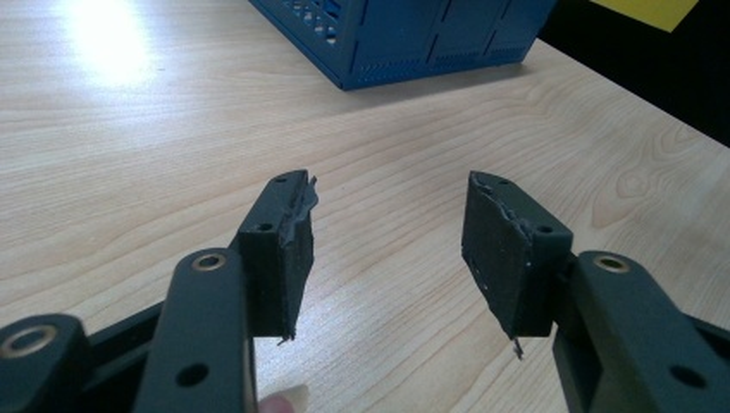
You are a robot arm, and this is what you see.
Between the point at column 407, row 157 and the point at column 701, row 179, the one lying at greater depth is the point at column 701, row 179.
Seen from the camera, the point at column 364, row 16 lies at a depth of 246 mm.
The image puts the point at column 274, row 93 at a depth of 259 mm.
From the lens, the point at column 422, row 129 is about 271 mm away.
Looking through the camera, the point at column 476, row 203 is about 102 mm away.
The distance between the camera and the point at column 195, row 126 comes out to 217 mm.
